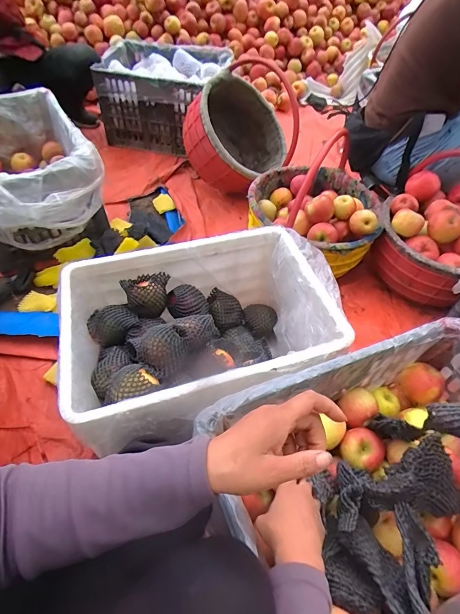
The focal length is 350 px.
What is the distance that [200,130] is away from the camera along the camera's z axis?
3.927 ft

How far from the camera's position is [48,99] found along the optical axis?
1.147 metres

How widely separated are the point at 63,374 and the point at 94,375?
0.327ft

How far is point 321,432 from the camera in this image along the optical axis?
32.2cm

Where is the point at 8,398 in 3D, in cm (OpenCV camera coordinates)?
(-52.4, 21.7, 83.2)

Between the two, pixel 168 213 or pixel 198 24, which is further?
pixel 198 24

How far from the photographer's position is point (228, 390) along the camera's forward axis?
56.0 cm

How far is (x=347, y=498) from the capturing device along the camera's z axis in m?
0.492

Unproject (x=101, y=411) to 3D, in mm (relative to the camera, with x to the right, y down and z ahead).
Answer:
(-188, 153, 515)

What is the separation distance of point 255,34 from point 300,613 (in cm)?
266.8

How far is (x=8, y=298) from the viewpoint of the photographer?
97.8cm

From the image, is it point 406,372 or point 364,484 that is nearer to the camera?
point 364,484

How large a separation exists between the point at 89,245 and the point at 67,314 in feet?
1.615

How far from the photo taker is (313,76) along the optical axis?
218.4 centimetres

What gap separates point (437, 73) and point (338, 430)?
3.210 feet

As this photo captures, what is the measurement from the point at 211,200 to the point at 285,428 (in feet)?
3.934

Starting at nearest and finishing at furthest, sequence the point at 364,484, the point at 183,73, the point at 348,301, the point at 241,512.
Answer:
the point at 241,512
the point at 364,484
the point at 348,301
the point at 183,73

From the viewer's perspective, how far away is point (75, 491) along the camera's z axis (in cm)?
30.2

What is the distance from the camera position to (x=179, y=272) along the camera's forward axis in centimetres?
80.1

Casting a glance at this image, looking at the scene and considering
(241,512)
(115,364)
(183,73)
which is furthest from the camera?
(183,73)

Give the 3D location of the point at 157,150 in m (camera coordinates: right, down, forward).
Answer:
(-0.328, -0.708, 1.586)

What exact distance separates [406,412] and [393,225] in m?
0.533

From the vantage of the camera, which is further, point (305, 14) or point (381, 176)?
point (305, 14)
